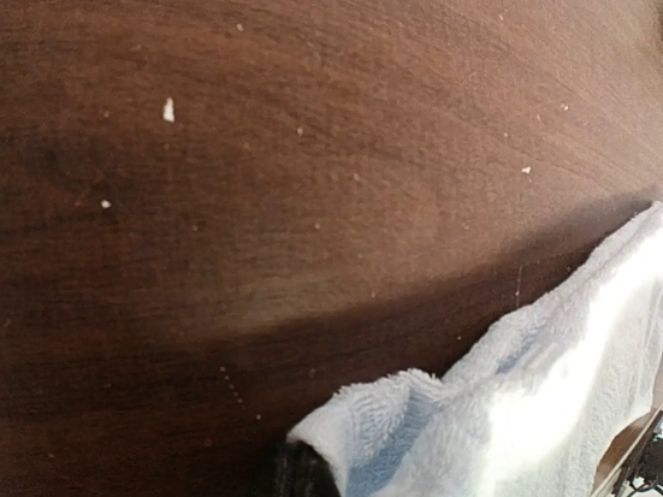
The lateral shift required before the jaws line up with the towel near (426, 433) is 3.7 cm to the right.
